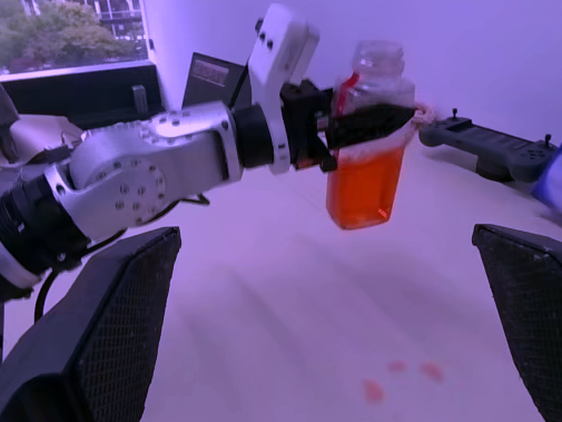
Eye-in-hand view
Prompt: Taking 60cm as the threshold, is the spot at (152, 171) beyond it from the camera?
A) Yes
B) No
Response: B

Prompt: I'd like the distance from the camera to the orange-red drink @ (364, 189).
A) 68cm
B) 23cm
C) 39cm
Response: C

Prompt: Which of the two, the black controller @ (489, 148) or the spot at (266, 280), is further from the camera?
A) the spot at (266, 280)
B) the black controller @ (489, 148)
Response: B

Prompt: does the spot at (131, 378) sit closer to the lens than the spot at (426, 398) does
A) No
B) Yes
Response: B

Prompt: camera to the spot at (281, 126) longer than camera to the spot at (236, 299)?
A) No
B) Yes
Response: A

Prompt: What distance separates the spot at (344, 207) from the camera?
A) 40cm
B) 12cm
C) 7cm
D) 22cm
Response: A

